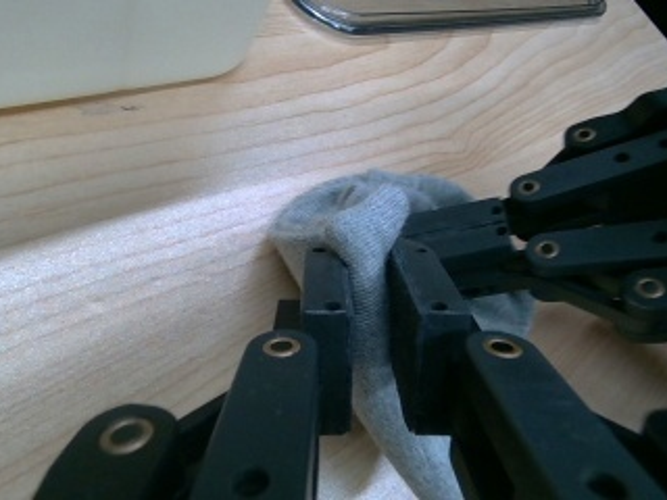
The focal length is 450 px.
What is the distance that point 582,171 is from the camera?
0.540 feet

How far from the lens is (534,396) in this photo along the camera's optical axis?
63 mm

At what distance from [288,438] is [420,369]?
3.7cm

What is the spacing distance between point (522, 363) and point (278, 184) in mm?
165

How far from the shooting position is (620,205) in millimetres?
167

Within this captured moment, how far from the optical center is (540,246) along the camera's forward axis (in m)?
0.154

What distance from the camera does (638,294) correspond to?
0.458ft

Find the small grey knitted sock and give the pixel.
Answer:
(369,221)

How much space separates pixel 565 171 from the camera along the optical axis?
167mm

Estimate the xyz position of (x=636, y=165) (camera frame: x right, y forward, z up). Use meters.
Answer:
(0.104, 0.157, 0.029)

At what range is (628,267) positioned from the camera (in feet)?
0.476

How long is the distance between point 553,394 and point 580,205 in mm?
128

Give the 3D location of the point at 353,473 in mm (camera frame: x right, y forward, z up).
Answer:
(8, 179, -89)

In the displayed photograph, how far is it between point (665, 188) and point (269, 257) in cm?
15.2

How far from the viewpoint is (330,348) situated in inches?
3.31
